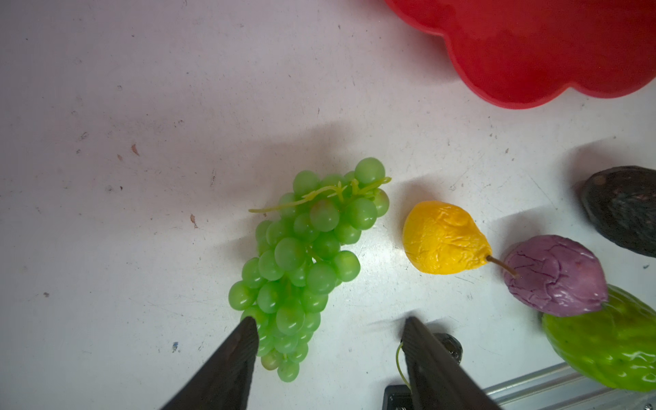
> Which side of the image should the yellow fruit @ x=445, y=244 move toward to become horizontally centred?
left
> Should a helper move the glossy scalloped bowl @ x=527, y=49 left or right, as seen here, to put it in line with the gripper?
left
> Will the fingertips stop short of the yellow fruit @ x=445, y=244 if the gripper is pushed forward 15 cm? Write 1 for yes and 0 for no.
0
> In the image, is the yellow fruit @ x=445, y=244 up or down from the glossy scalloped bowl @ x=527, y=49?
down
